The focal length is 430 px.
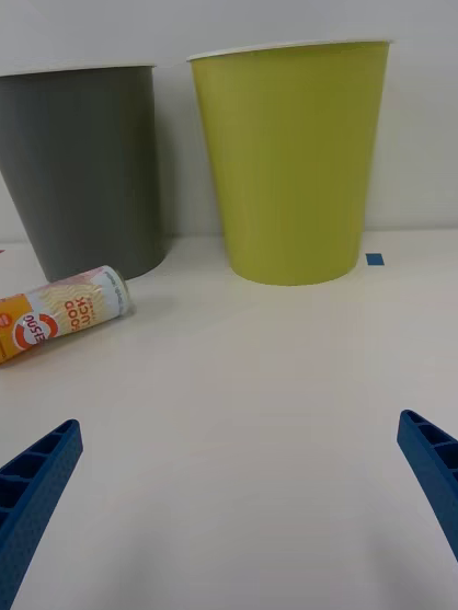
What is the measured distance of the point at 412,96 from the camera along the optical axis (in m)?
0.509

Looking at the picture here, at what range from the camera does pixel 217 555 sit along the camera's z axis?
0.212 m

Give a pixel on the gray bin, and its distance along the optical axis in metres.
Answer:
(84,171), 0.444 metres

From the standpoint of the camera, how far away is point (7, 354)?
1.207 feet

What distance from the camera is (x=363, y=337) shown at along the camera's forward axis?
36.8cm

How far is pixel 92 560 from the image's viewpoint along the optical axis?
21.6 cm

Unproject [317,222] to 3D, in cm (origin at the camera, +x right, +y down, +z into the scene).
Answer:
(8.9, -8.3, 43.2)

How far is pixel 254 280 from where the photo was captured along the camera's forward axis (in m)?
0.486

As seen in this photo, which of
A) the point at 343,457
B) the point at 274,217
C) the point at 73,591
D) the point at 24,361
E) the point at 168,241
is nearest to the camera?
the point at 73,591

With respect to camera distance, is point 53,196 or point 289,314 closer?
point 289,314

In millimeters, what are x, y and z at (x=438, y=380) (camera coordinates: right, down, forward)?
(154, 55, 310)

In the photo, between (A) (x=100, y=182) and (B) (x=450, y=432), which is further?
(A) (x=100, y=182)

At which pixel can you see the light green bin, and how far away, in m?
(292, 160), 0.398 m

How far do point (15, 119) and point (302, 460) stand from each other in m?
0.398

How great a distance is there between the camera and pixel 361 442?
266 millimetres

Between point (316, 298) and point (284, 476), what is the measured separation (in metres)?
0.224

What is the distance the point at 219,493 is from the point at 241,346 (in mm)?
148

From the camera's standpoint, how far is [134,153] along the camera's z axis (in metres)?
0.464

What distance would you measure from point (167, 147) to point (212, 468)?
0.453 metres

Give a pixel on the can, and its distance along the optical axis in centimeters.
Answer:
[56,314], 38.1 centimeters
